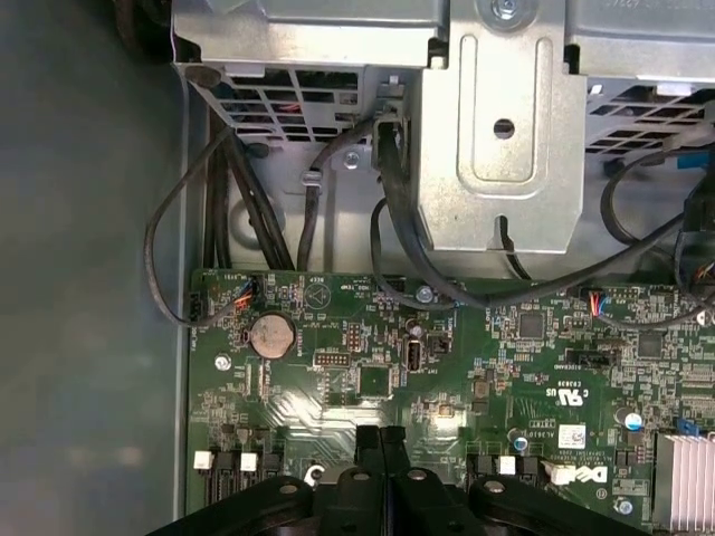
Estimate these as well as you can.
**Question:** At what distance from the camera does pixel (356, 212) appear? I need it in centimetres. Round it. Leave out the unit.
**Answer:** 22

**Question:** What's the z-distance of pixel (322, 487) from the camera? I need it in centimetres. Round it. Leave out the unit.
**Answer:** 11

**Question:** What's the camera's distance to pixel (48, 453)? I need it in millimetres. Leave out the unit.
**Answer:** 111

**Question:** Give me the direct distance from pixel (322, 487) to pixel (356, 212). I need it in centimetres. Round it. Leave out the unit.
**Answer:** 14

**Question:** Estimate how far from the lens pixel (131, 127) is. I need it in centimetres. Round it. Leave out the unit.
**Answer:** 15

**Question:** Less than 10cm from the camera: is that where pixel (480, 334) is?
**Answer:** No.

